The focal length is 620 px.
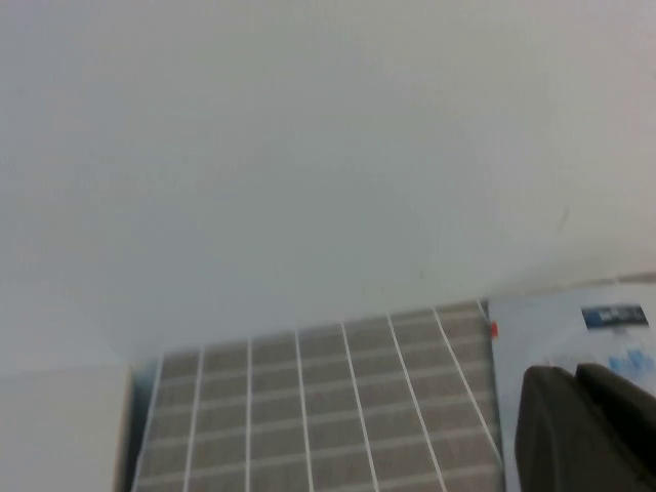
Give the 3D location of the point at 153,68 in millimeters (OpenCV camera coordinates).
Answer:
(-129, -141, 471)

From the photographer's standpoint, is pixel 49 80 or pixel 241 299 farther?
pixel 241 299

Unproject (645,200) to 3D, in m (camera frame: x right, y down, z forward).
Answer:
(0.316, -0.053, 0.615)

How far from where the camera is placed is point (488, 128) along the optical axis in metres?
0.543

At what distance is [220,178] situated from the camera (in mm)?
535

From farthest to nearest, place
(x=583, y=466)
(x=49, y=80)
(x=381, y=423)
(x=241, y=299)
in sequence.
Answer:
(x=241, y=299), (x=381, y=423), (x=49, y=80), (x=583, y=466)

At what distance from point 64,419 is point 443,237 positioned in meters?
0.401

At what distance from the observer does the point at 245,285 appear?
2.007 feet

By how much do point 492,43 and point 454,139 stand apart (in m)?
0.085

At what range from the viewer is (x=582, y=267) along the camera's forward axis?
66.0cm

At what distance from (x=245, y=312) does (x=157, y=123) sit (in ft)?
0.720

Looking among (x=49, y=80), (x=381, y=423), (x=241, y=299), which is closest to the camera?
(x=49, y=80)

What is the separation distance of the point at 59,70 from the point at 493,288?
1.510 ft

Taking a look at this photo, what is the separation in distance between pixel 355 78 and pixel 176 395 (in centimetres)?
33.8

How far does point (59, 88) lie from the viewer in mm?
471

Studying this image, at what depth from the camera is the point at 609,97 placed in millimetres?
542

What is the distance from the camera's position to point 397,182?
563 mm

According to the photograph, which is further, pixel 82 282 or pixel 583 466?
pixel 82 282

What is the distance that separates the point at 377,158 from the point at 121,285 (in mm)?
269

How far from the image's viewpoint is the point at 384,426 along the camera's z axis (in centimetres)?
53.3

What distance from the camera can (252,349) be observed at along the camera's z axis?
2.118 ft

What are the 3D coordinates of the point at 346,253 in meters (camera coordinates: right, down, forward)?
(0.022, -0.001, 0.606)
